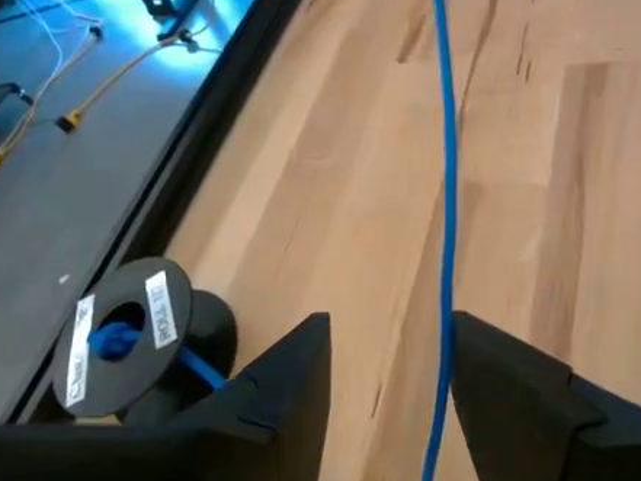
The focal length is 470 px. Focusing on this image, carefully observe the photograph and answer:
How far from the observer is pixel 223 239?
243mm

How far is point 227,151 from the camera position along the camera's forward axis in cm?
28.3

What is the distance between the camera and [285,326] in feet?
0.654

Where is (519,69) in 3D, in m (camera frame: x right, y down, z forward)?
(0.097, -0.083, 0.226)

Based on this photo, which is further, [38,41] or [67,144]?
[38,41]

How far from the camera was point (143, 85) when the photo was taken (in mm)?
2244

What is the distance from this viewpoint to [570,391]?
0.206 feet

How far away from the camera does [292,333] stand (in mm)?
88

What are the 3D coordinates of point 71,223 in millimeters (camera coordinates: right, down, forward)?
(-960, -67, 1836)

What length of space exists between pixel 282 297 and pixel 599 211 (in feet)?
0.429

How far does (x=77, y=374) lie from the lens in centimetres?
18.3

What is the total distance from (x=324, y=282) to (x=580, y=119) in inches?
5.08

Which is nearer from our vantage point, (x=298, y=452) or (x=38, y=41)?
(x=298, y=452)

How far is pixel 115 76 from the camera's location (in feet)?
7.899

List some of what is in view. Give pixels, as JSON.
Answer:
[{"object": "blue cord", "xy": [451, 202]}]

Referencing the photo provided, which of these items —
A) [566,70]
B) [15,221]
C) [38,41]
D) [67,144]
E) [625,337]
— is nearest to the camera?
[625,337]

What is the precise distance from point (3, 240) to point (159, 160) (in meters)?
2.089

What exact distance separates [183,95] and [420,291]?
206.1cm
